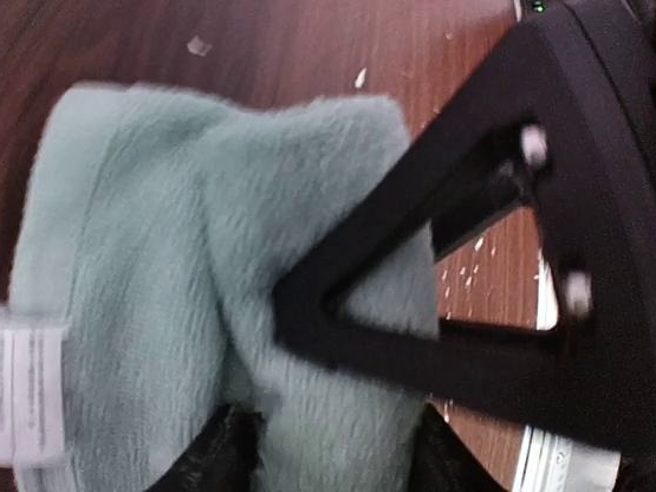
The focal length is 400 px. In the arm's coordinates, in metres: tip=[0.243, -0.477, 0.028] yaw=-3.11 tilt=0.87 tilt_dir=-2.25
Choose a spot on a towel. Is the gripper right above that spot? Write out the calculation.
Towel: pixel (175, 201)
Spot straight below the gripper: (325, 426)
Error right in the picture: about -0.037 m
Error up in the picture: about 0.056 m
Picture right, in the arm's axes = (cos(yaw), sin(yaw)) = (cos(-3.11), sin(-3.11)) = (-1.000, -0.032)
Picture up, in the arm's axes = (-sin(yaw), cos(yaw)) = (0.032, -1.000)
Move = error right * picture right + error up * picture up = -0.037 * (-1.000, -0.032) + 0.056 * (0.032, -1.000) = (0.039, -0.055) m
Goal = tip + move = (0.243, -0.477) + (0.039, -0.055) = (0.282, -0.532) m
Distance to move = sqrt(0.039^2 + (-0.055)^2) = 0.067 m
Lined up (within 0.02 m)? 0.067 >= 0.02, so no
